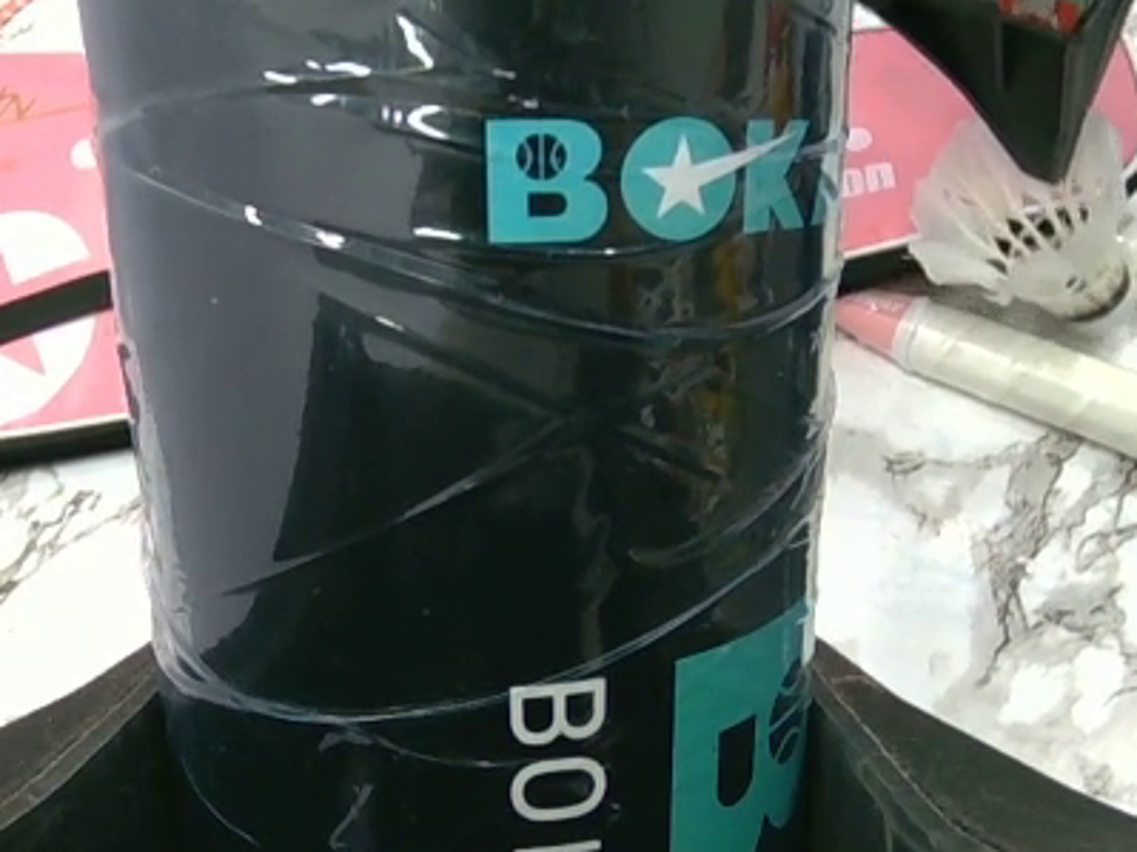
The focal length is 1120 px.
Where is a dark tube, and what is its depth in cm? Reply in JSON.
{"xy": [468, 81], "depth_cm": 7.2}
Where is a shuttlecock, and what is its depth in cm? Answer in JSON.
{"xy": [1001, 232], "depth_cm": 34.9}
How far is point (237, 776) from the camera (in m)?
0.095
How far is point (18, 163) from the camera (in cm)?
48.5
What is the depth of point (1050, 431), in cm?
37.8
